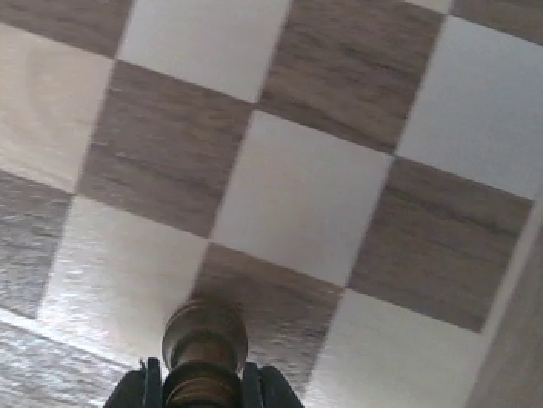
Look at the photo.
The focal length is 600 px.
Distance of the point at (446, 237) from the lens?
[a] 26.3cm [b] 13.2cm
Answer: b
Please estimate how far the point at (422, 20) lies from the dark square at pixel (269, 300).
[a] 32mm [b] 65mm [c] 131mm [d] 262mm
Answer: b
